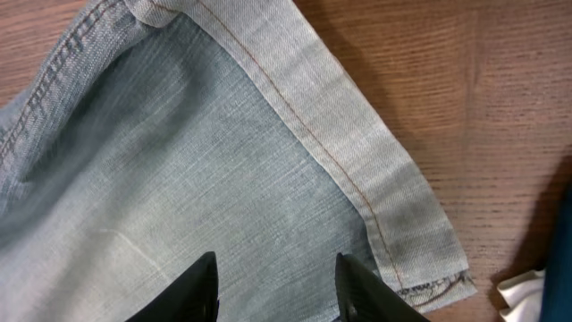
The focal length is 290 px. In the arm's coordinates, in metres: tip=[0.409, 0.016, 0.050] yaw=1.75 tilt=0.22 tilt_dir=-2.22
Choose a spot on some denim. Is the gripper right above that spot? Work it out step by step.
Denim: at (197, 139)
Where the gripper would land: (300, 197)
Gap right in the image ≈ -0.056 m
Gap up in the image ≈ 0.027 m
Image right, in the arm's axes = (cos(yaw), sin(yaw)) = (cos(1.75), sin(1.75)) = (-0.178, 0.984)
Image up, in the arm's axes = (-sin(yaw), cos(yaw)) = (-0.984, -0.178)
Move = gap right × image right + gap up × image up = -0.056 × (-0.178, 0.984) + 0.027 × (-0.984, -0.178) = (-0.017, -0.060) m
Goal = tip + move = (0.409, 0.016) + (-0.017, -0.060) = (0.392, -0.044) m
Distance to move = √((-0.017)² + (-0.060)²) = 0.062 m
Lined up (within 0.02 m)? 0.062 ≥ 0.02, so no
